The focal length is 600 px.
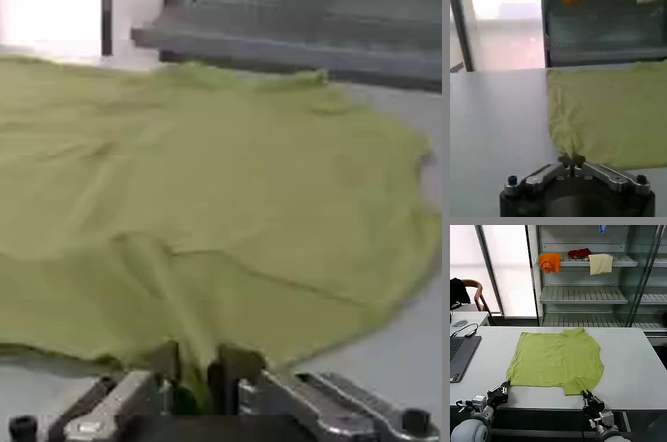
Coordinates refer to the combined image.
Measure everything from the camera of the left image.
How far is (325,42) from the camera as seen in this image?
1221mm

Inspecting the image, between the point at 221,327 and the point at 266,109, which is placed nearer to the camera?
the point at 221,327

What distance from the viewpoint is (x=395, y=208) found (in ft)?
1.232

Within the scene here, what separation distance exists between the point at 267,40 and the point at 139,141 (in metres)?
0.821

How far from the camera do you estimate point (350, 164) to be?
1.446ft

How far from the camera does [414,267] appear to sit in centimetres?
31.3

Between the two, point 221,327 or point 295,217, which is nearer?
point 221,327

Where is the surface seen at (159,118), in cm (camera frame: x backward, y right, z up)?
(-51.0, -5.3, 8.7)

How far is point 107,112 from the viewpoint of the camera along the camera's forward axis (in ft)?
1.670

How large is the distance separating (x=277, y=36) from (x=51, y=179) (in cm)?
93.8

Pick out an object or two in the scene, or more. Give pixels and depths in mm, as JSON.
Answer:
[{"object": "shirt", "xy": [145, 302], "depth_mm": 258}]

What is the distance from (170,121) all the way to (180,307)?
27.8 cm

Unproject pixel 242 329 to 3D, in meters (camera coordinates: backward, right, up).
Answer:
(-0.258, 0.009, -0.047)

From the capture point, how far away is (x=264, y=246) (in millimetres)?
317

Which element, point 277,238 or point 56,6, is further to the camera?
point 56,6

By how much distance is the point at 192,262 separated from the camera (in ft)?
0.970

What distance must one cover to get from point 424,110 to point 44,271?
44.3 cm

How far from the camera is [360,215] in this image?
0.364 m
